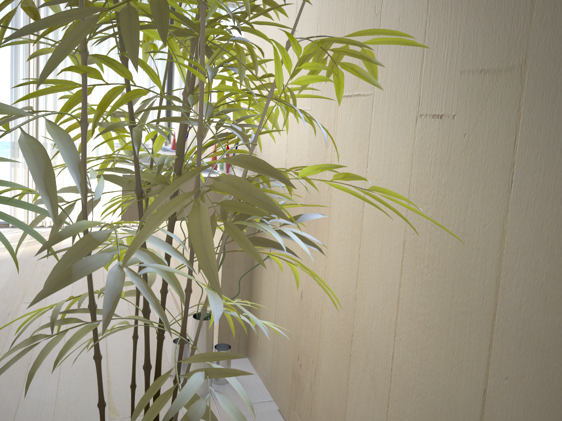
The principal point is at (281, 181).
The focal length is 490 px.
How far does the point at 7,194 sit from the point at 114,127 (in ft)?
47.2

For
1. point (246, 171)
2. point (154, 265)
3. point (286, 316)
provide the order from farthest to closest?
point (286, 316), point (246, 171), point (154, 265)

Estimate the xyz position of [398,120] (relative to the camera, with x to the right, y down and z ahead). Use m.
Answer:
(0.26, -0.14, 1.08)

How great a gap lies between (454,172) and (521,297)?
10.0 inches

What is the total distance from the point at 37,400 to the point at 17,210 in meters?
2.64

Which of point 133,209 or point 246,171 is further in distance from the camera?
point 133,209

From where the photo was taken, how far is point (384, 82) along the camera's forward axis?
3.72ft

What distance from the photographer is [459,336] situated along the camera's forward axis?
88cm

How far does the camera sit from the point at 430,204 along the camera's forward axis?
968mm

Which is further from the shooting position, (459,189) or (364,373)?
(364,373)

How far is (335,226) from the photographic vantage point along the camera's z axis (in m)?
1.35

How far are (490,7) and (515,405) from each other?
25.8 inches

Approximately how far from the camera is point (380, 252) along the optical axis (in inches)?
44.6

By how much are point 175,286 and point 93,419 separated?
1.27 meters

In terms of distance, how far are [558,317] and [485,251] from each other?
161 mm

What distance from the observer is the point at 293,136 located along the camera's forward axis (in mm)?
1651

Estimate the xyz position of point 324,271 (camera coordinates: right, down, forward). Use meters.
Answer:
(0.12, 0.26, 1.41)

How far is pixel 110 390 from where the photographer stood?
1.76 meters

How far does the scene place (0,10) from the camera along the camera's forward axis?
77 centimetres

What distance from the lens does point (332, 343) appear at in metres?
1.35

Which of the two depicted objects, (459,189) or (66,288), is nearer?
(459,189)

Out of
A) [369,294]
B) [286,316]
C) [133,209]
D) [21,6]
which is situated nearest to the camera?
[21,6]

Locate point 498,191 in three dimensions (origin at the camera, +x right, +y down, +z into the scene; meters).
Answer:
(0.36, 0.02, 0.81)
